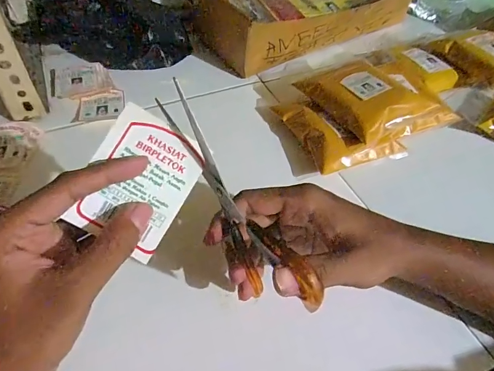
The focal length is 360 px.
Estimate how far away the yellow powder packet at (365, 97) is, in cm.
41.4
